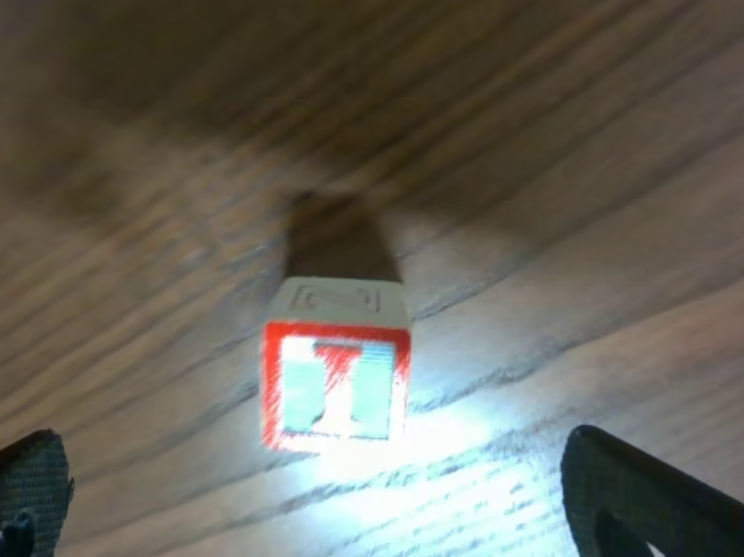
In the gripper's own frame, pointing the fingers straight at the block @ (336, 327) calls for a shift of 6 millimetres right and 21 millimetres up.
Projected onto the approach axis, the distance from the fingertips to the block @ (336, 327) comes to 16 millimetres.
